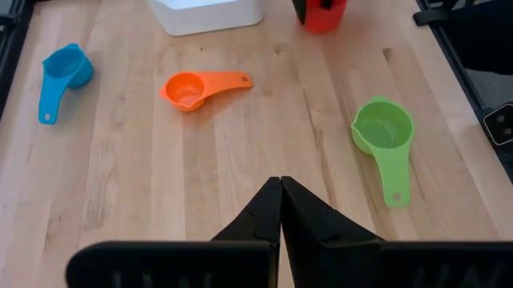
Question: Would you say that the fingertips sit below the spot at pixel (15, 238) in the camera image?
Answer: no

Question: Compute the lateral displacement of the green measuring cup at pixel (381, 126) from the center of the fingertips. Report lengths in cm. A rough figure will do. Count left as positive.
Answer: -16

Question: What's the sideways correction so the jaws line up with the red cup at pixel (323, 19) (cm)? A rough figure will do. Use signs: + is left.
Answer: -9

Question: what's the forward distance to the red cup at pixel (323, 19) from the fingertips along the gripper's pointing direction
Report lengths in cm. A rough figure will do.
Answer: 37

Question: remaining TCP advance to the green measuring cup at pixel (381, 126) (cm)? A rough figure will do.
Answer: 25

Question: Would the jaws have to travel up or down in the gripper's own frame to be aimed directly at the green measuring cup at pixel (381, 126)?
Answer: down

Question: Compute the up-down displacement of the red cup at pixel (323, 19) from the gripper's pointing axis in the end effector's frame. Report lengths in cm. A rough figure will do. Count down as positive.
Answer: -11

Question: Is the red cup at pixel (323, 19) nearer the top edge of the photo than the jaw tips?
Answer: yes

